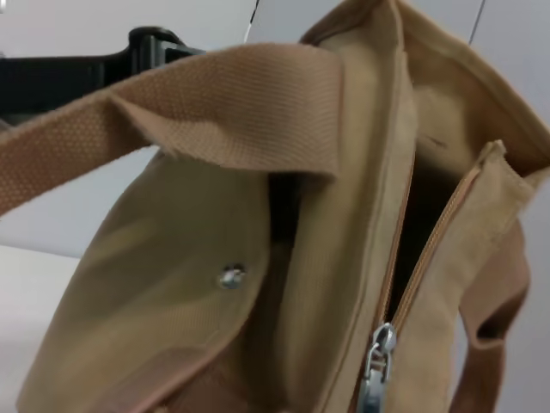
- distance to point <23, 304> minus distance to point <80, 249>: -12.2 centimeters
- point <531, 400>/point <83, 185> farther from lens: Point <83, 185>
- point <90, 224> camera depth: 77.0 centimeters
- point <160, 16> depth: 75.2 centimeters
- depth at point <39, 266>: 72.5 centimeters
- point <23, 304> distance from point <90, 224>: 15.7 centimeters
